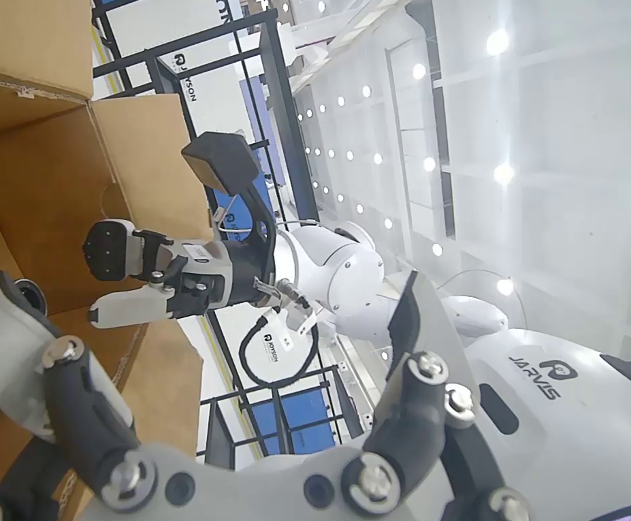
Input: How far away does point (389, 94) sit from the point where this was shot? No need to be exact.
Output: Along the camera's viewing axis, point (389, 94) is 5.7 m out.
Input: Between point (174, 65) and point (309, 24), what's closest to the camera?
Output: Weighing point (174, 65) against point (309, 24) for camera distance, the nearer is point (174, 65).
Input: Could you work out the distance between point (427, 426) and point (473, 55)? No need to be exact.
Output: In the real scene, point (427, 426) and point (473, 55) are separated by 5.7 m, point to point.
